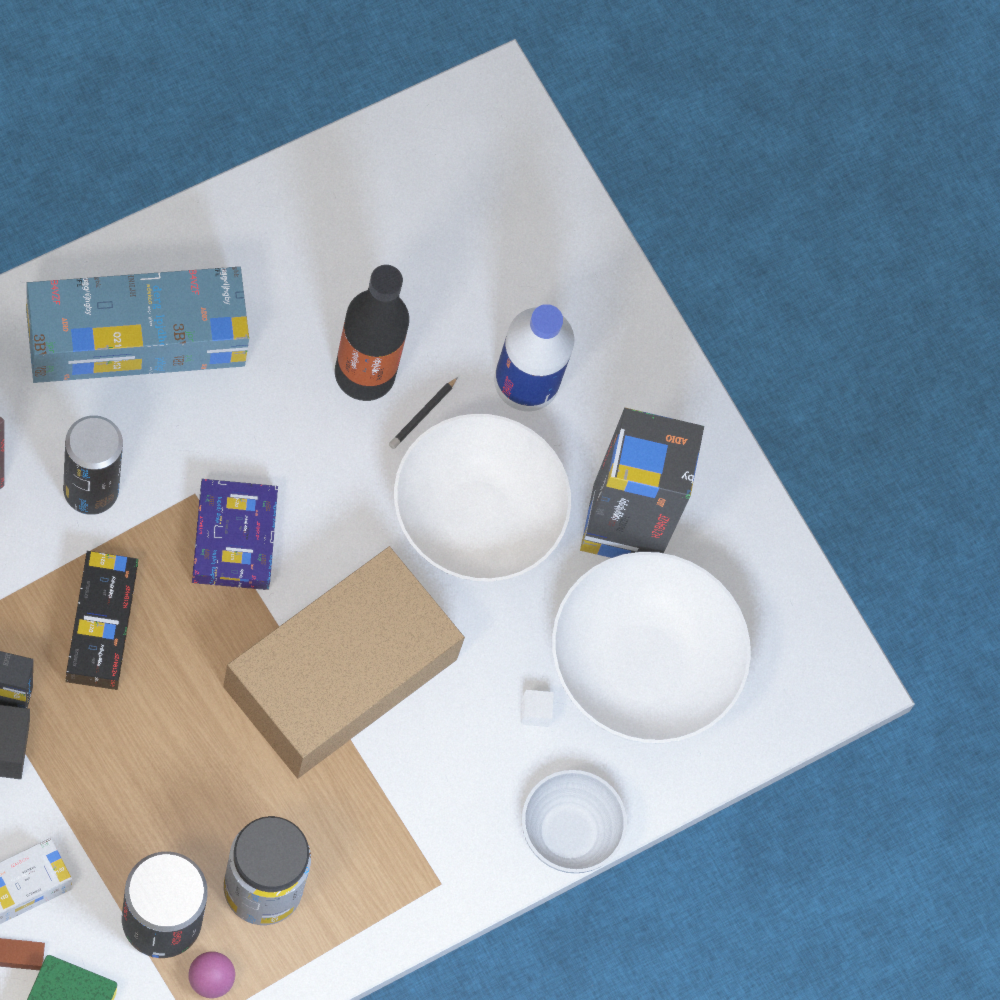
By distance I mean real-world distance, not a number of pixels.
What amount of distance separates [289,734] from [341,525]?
9.77 inches

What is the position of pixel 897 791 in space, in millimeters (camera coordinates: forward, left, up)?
(4778, -470, -345)

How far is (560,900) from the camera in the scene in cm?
468.5

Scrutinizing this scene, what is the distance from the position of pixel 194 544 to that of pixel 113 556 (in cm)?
8.7

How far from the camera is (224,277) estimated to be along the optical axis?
3.862m

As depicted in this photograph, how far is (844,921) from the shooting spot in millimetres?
4716

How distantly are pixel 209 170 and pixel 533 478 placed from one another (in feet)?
3.909

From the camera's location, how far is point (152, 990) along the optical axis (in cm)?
369.5

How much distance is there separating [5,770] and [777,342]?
60.43 inches

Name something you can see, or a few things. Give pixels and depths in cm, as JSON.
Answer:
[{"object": "bowl", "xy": [651, 647], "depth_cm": 386.0}]

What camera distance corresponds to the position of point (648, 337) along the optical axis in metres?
3.974

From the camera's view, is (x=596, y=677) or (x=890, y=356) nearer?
(x=596, y=677)

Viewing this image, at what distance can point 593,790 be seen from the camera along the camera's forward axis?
12.421 ft

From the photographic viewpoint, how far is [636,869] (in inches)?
185.37

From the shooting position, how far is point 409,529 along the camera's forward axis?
3841mm

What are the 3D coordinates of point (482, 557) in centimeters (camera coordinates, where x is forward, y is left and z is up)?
(386.9, 1.7, -5.5)
